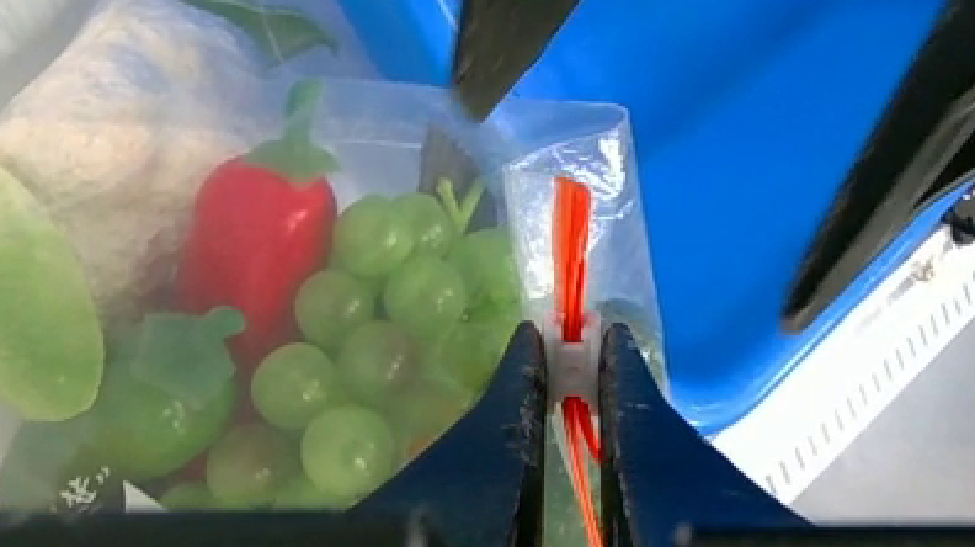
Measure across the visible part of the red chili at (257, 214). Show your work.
Real size ≈ 3.4 cm
Edge pixels: (199, 189), (328, 246)
Apparent size = √((328 - 199)² + (246 - 189)²) = 141 px
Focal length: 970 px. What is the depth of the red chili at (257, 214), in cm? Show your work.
Depth = focal length · real size / apparent size = 970 · 3.4 / 141 = 23.4 cm
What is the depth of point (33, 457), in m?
0.19
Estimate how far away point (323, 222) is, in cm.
22.3
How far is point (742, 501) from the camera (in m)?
0.08
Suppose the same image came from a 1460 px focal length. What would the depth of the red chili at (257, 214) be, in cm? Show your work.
Depth = focal length · real size / apparent size = 1460 · 3.4 / 141 = 35.2 cm
